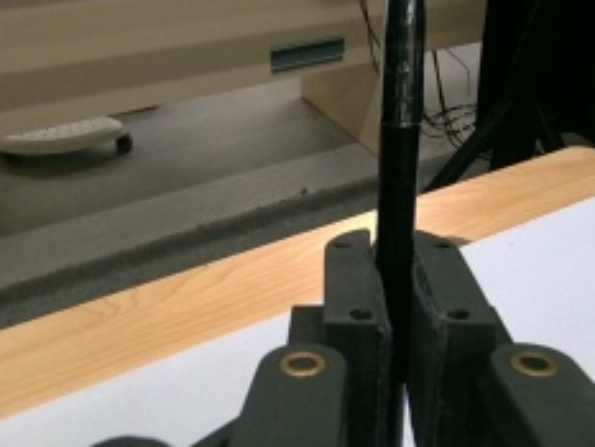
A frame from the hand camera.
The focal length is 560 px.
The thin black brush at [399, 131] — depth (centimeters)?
9.0 cm.
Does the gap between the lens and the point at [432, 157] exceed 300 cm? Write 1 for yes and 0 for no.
0
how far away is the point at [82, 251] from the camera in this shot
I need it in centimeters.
143.7 cm.
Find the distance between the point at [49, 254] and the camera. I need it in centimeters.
143.5 cm.
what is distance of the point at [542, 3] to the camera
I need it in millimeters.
1234 mm.
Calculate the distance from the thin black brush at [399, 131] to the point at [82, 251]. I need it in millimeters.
1461 mm.
